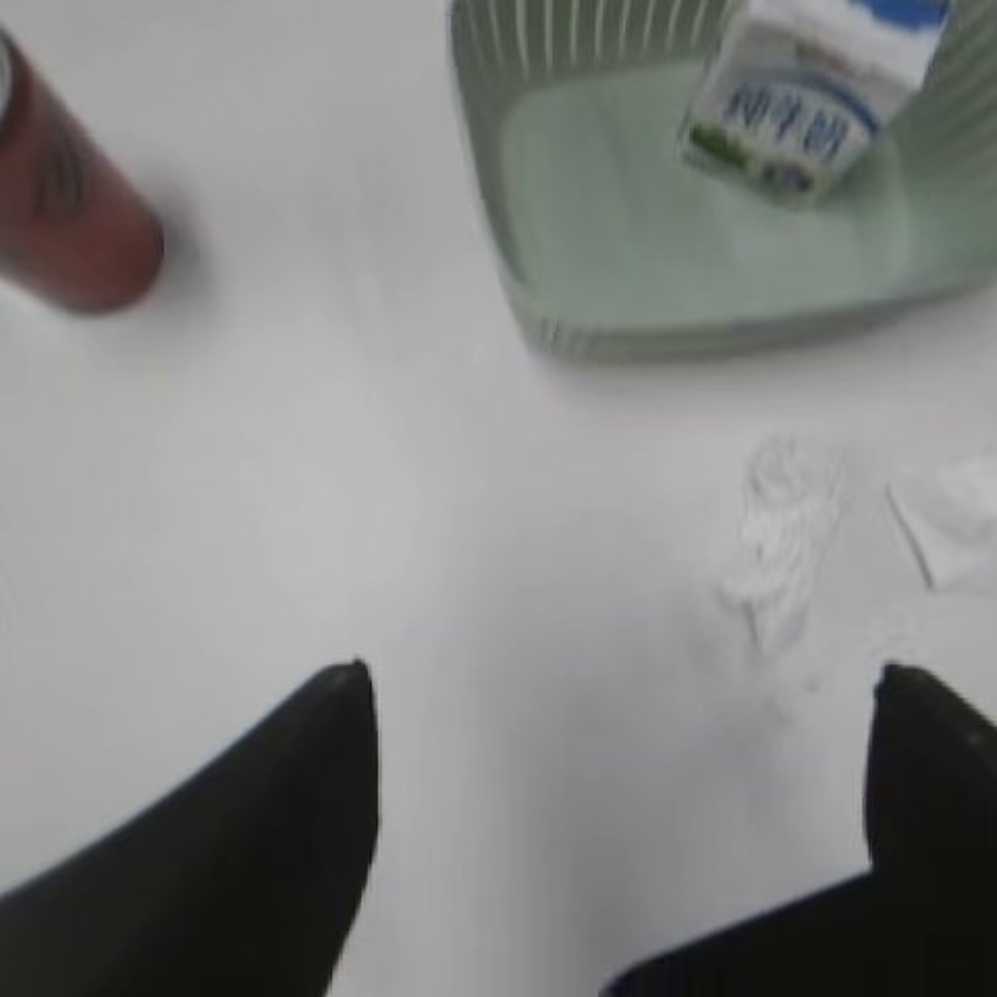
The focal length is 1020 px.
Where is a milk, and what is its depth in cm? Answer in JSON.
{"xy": [806, 94], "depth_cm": 35.6}
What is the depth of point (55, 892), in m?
0.07
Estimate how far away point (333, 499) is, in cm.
39.2
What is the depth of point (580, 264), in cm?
41.6
